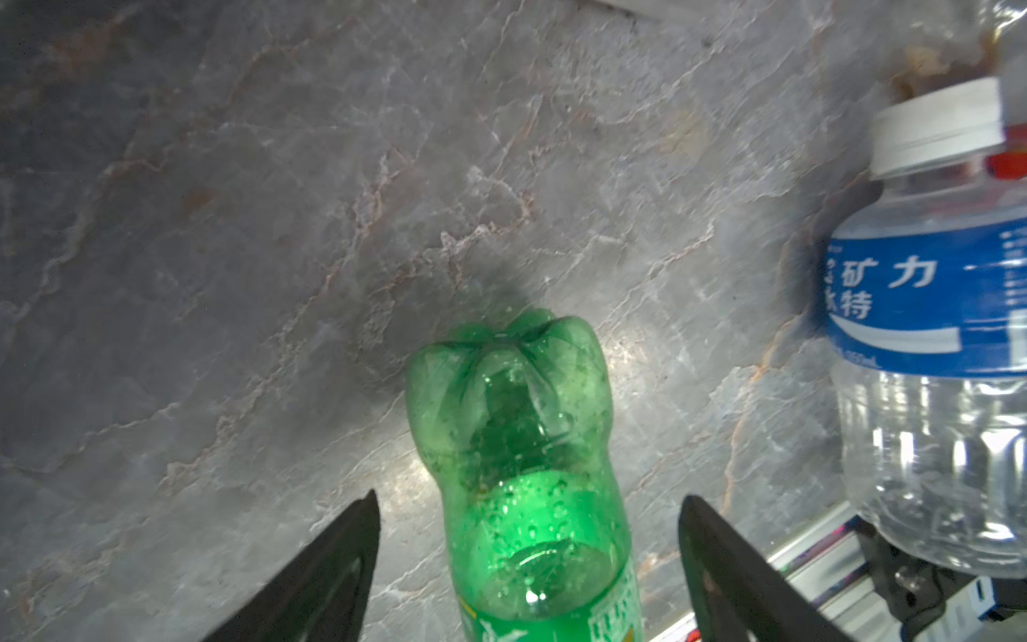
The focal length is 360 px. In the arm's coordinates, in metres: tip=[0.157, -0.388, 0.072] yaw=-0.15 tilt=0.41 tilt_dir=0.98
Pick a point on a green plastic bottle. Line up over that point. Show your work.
Green plastic bottle: pixel (529, 364)
Spot straight below the gripper: (515, 518)
Gap right in the image ≈ 0.004 m
Gap up in the image ≈ 0.038 m
Image right, in the arm's axes = (cos(yaw), sin(yaw)) = (cos(-0.15), sin(-0.15)) = (0.989, -0.149)
Image up, in the arm's axes = (-sin(yaw), cos(yaw)) = (0.149, 0.989)
Move = gap right · image right + gap up · image up = 0.004 · (0.989, -0.149) + 0.038 · (0.149, 0.989) = (0.010, 0.037) m
Goal = tip + move = (0.157, -0.388) + (0.010, 0.037) = (0.167, -0.351) m
Length of the move = √(0.010² + 0.037²) = 0.038 m
Lined up before the move (within 0.02 m)? 0.038 ≥ 0.02, so no
